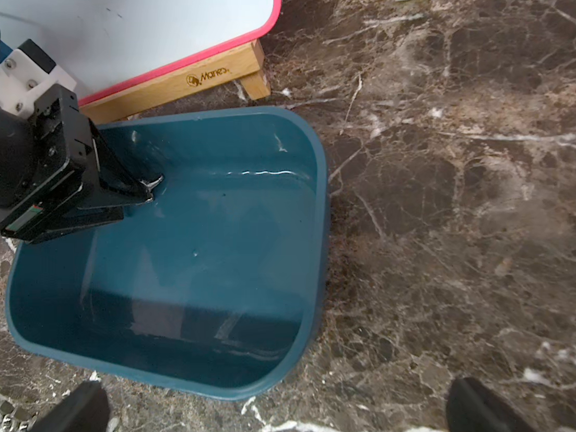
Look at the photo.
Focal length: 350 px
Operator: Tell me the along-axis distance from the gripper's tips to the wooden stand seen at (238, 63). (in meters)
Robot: 0.224 meters
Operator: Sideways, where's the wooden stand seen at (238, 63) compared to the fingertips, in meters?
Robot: Left: 0.027 meters
